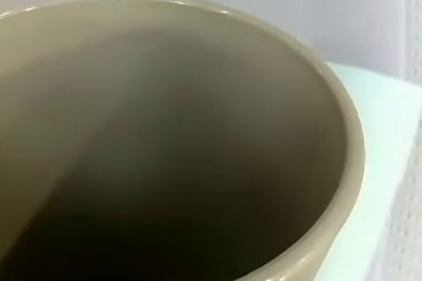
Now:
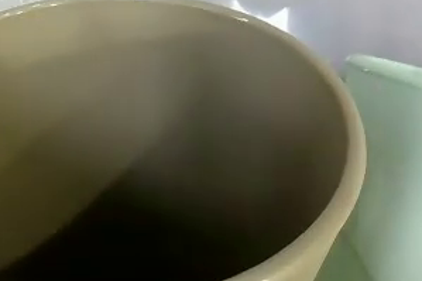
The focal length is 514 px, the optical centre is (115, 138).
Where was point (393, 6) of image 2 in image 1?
[318, 40]
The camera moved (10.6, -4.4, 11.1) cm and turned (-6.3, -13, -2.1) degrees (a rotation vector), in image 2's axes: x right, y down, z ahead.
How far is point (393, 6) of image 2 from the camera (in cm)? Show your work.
Match in image 1: (318, 40)
Lens distortion: too large to triangulate
Estimated depth: about 16.1 cm
